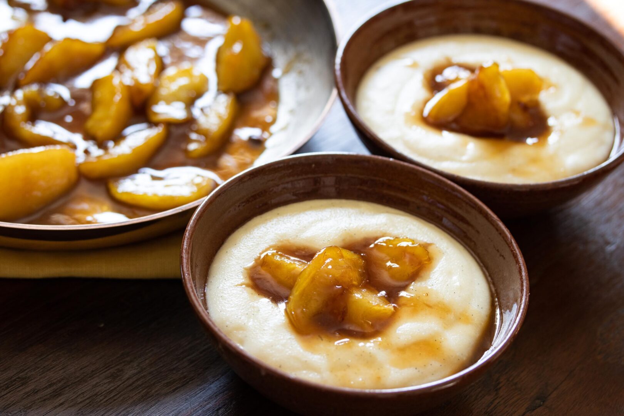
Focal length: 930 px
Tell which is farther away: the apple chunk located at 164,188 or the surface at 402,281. The apple chunk located at 164,188
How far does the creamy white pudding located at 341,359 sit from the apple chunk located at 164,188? 153 millimeters
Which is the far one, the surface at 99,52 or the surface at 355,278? The surface at 99,52
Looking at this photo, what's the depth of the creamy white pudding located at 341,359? 358 millimeters
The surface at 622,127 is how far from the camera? 498 millimeters
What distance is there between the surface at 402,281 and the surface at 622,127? 184 millimeters
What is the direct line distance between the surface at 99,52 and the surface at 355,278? 256 millimeters
